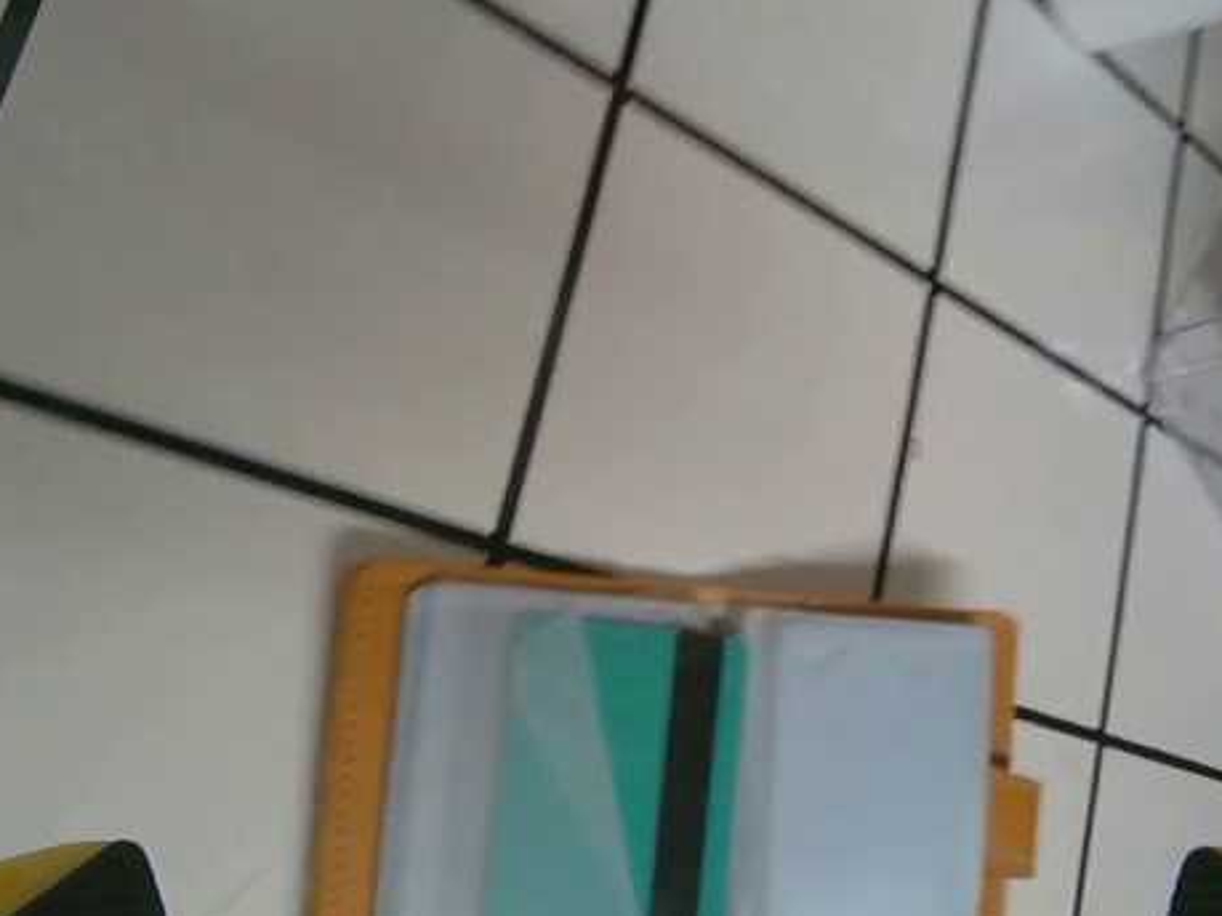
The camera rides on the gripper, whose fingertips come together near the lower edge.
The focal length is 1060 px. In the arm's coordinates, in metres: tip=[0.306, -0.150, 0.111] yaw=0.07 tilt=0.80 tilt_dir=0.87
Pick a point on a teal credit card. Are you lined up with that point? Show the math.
Teal credit card: pixel (579, 856)
Going straight down, the gripper lands at: (303, 754)
Offset right in the image ≈ 0.048 m
Offset up in the image ≈ -0.021 m
Image right, in the arm's axes = (cos(yaw), sin(yaw)) = (cos(0.07), sin(0.07)) = (0.998, 0.070)
Image up, in the arm's axes = (-sin(yaw), cos(yaw)) = (-0.070, 0.998)
Move = offset right · image right + offset up · image up = 0.048 · (0.998, 0.070) + (-0.021) · (-0.070, 0.998) = (0.049, -0.018) m
Goal = tip + move = (0.306, -0.150) + (0.049, -0.018) = (0.355, -0.168) m
Distance to move = √(0.049² + (-0.018)²) = 0.052 m
Lined up (within 0.02 m)? 0.052 ≥ 0.02, so no
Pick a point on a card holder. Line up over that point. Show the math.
Card holder: pixel (682, 669)
Going straight down, the gripper lands at: (303, 754)
Offset right in the image ≈ 0.071 m
Offset up in the image ≈ 0.012 m
Image right, in the arm's axes = (cos(yaw), sin(yaw)) = (cos(0.07), sin(0.07)) = (0.998, 0.070)
Image up, in the arm's axes = (-sin(yaw), cos(yaw)) = (-0.070, 0.998)
Move = offset right · image right + offset up · image up = 0.071 · (0.998, 0.070) + 0.012 · (-0.070, 0.998) = (0.070, 0.017) m
Goal = tip + move = (0.306, -0.150) + (0.070, 0.017) = (0.376, -0.133) m
Distance to move = √(0.070² + 0.017²) = 0.072 m
Lined up before moving (within 0.02 m)? 0.072 ≥ 0.02, so no
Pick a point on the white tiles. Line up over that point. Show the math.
White tiles: pixel (286, 163)
Going straight down, the gripper lands at: (303, 754)
Offset right in the image ≈ -0.007 m
Offset up in the image ≈ 0.100 m
Image right, in the arm's axes = (cos(yaw), sin(yaw)) = (cos(0.07), sin(0.07)) = (0.998, 0.070)
Image up, in the arm's axes = (-sin(yaw), cos(yaw)) = (-0.070, 0.998)
Move = offset right · image right + offset up · image up = -0.007 · (0.998, 0.070) + 0.100 · (-0.070, 0.998) = (-0.014, 0.099) m
Goal = tip + move = (0.306, -0.150) + (-0.014, 0.099) = (0.292, -0.051) m
Distance to move = √((-0.014)² + 0.099²) = 0.100 m
Lined up before moving (within 0.02 m)? 0.100 ≥ 0.02, so no
